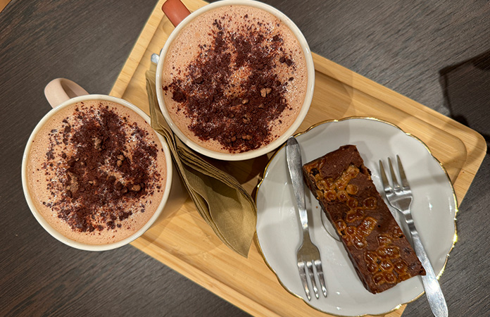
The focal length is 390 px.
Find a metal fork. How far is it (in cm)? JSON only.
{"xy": [307, 245], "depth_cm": 34.6}
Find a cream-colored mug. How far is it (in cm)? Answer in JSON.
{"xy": [54, 212], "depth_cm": 28.6}
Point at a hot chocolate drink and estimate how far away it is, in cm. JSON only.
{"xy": [234, 78], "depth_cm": 29.1}
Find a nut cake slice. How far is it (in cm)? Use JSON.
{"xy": [362, 220], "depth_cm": 33.3}
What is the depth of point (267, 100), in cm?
28.9
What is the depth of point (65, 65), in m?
0.433
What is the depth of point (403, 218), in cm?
35.1
